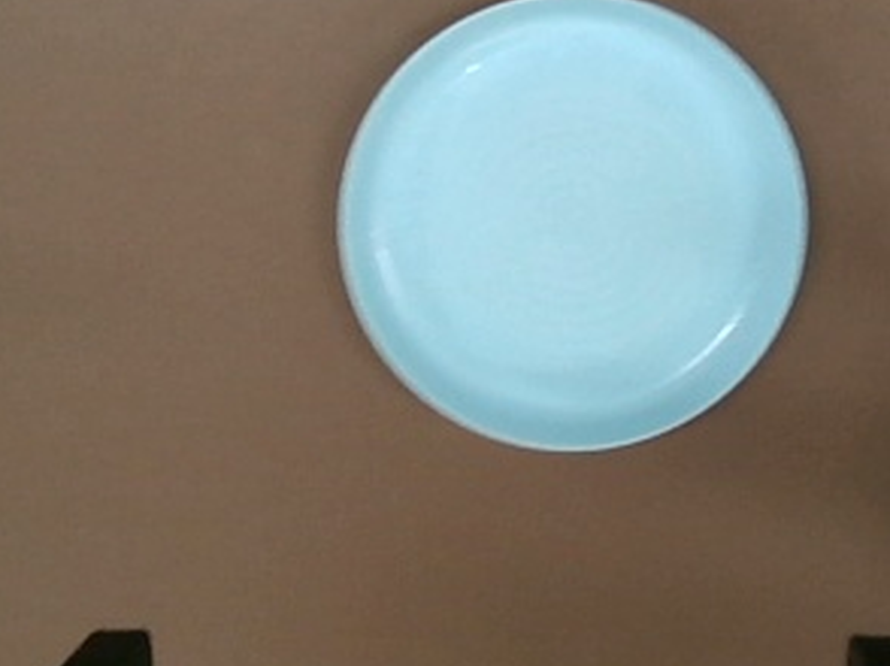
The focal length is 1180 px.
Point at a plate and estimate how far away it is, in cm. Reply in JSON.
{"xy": [573, 183], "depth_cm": 48.0}
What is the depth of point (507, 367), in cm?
49.3
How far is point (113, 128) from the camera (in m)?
0.48
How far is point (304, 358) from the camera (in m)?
0.50
